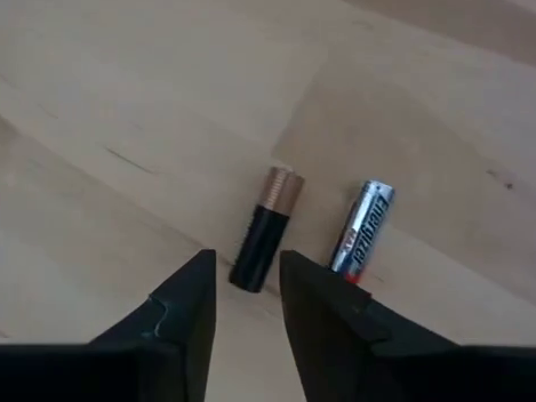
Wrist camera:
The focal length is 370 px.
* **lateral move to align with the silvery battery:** 1.8 in right
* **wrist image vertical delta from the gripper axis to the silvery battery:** 0.2 in up
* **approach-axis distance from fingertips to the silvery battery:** 1.1 in
